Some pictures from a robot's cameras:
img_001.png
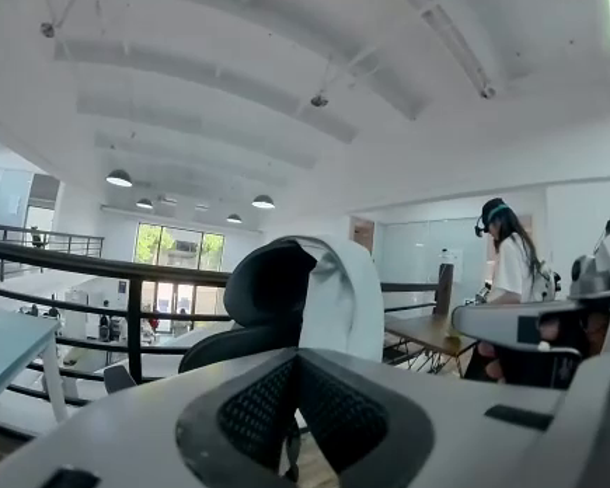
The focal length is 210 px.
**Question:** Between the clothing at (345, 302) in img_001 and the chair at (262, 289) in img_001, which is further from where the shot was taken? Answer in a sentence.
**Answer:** I think the chair.

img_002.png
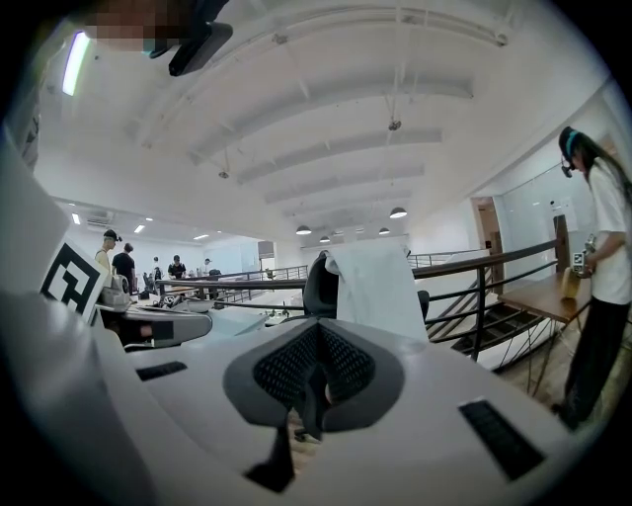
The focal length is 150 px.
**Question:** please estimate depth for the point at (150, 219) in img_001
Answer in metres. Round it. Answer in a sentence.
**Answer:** It's roughly 6.1 metres from the lens.

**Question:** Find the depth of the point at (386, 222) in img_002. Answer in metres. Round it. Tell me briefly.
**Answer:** Maybe 6.9 metres.

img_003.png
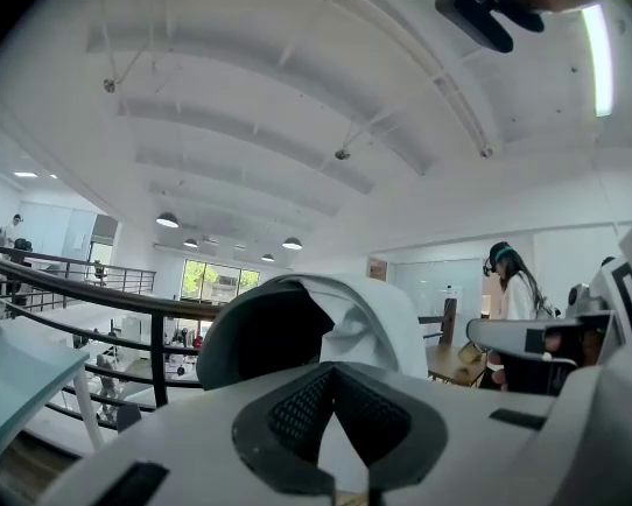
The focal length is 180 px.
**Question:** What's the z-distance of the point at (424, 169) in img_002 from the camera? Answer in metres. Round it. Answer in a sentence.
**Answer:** I'd say 3.9 metres.

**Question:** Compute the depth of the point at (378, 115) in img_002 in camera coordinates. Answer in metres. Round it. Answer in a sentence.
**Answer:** I'd estimate 2.3 metres.

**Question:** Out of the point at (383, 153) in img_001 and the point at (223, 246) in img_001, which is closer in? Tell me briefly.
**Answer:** Going with the point at (383, 153) in img_001.

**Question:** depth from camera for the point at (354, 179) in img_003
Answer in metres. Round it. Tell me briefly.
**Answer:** 4.0 metres, roughly.

